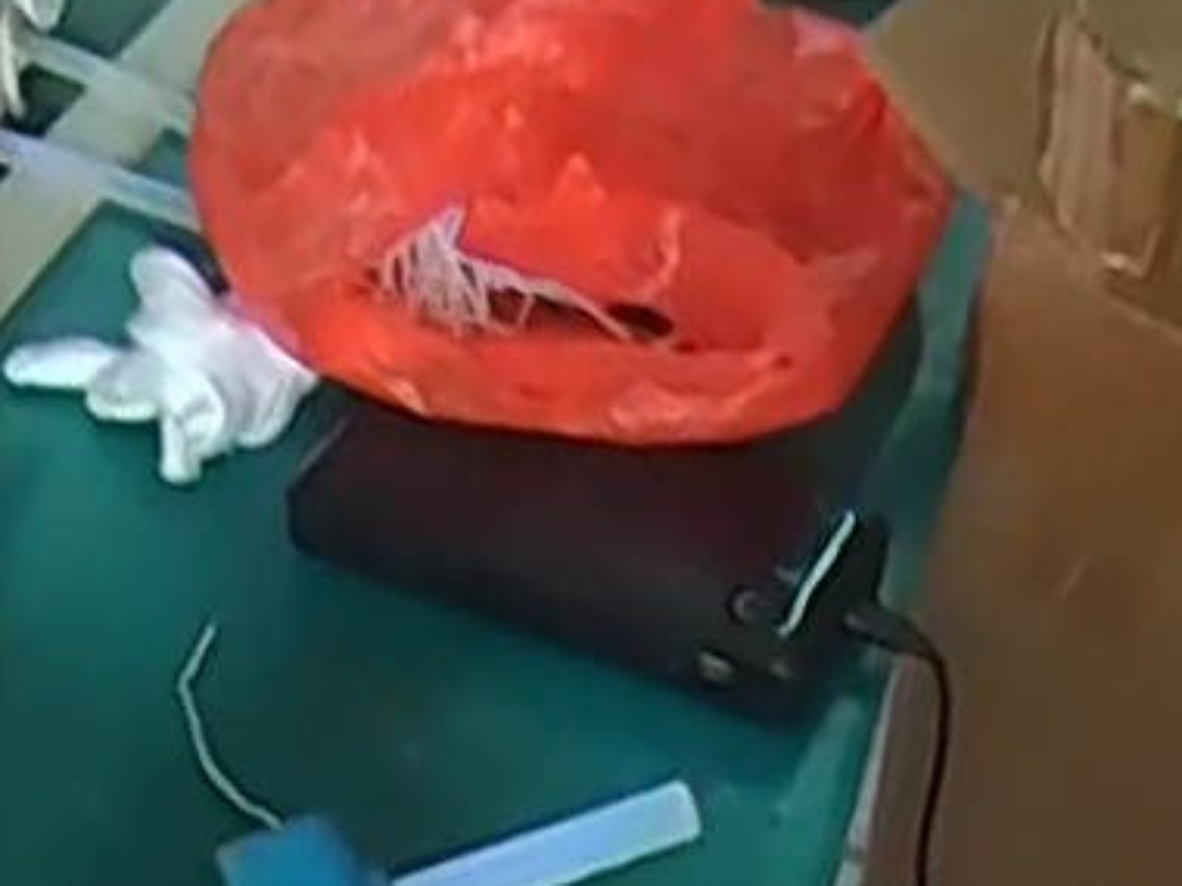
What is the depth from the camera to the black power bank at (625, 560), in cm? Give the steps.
Edge pixels: (334, 426), (856, 617)
True size across the view ≈ 15.1 cm
Size in the image = √((856 − 334)² + (617 − 426)²) = 556 px
Focal length ≈ 2210 px
Depth = focal length × true size ÷ size in the image = 2210 × 15.1 ÷ 556 = 60.0 cm
